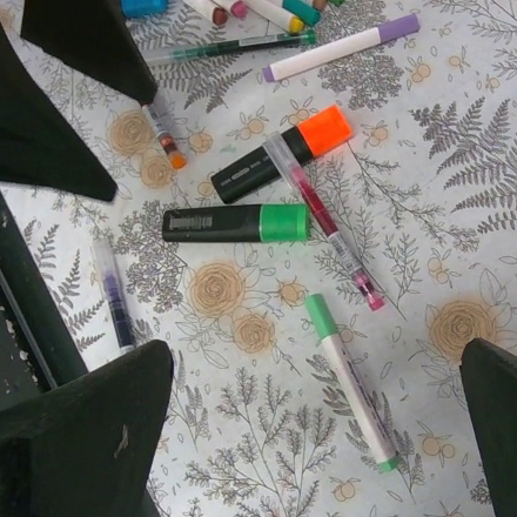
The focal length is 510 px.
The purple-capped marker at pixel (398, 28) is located 321 mm from the end effector's fingertips.
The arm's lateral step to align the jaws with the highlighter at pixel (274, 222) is 30 mm left.
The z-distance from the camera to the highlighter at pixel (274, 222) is 349 mm.
